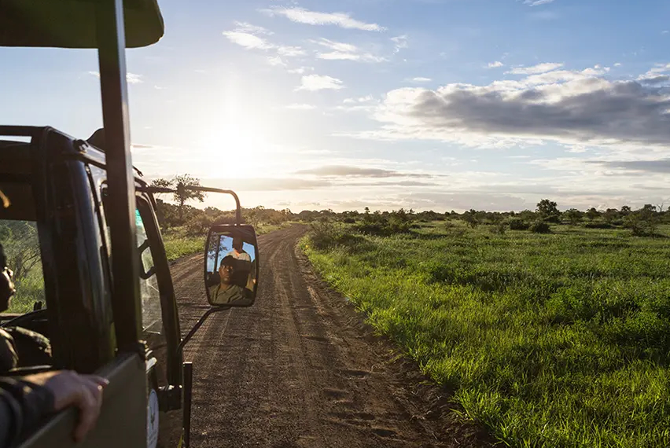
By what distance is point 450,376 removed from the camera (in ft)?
20.6

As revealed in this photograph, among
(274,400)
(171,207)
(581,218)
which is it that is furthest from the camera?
(581,218)

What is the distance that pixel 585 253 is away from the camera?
25.6m

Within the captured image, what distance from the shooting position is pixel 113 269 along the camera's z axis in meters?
1.63

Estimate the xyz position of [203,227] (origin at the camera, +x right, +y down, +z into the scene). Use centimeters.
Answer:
(-913, 25, 3985)

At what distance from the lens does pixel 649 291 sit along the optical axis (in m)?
11.8

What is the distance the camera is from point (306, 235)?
43879mm

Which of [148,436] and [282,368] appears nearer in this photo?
[148,436]

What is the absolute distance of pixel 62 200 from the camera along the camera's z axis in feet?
5.30

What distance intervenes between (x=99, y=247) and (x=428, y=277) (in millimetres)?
12823

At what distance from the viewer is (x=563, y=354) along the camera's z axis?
724cm

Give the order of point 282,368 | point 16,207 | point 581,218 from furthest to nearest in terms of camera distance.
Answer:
point 581,218
point 282,368
point 16,207

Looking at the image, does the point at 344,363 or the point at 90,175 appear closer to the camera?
the point at 90,175

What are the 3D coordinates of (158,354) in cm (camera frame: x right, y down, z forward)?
(-76, 56, 245)

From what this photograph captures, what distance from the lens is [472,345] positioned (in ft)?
24.8

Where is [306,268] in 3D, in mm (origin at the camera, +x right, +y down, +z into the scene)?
(-980, 1504, 19630)

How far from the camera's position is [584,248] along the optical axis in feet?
92.8

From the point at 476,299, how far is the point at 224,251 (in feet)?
29.9

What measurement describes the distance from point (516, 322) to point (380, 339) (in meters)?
2.15

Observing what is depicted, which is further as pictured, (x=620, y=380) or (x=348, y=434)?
(x=620, y=380)

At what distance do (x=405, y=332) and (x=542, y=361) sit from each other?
6.55 ft

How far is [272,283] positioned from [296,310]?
13.1 feet

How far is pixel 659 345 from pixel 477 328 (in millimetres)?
2316
